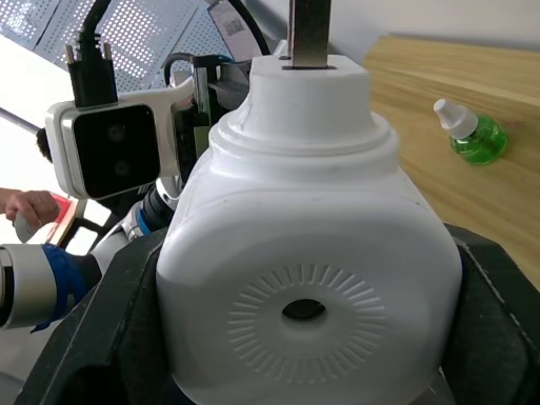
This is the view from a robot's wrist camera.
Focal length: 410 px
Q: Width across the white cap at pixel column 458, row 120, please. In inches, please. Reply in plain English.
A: The white cap at pixel column 458, row 120 is approximately 1.0 in in width.
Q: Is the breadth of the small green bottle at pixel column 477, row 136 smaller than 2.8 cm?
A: No
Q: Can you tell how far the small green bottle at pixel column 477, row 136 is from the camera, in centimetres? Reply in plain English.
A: From the lens, the small green bottle at pixel column 477, row 136 is about 39.4 cm away.
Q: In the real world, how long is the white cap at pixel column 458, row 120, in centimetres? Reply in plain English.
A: The object referred to as the white cap at pixel column 458, row 120 is roughly 4.6 cm long.
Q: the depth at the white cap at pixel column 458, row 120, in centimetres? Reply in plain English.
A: The camera is separated from the white cap at pixel column 458, row 120 by 38.3 cm.
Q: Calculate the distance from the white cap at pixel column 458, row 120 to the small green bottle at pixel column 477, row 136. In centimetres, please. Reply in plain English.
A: Taking depth into account, the white cap at pixel column 458, row 120 and the small green bottle at pixel column 477, row 136 are 3.0 cm apart.
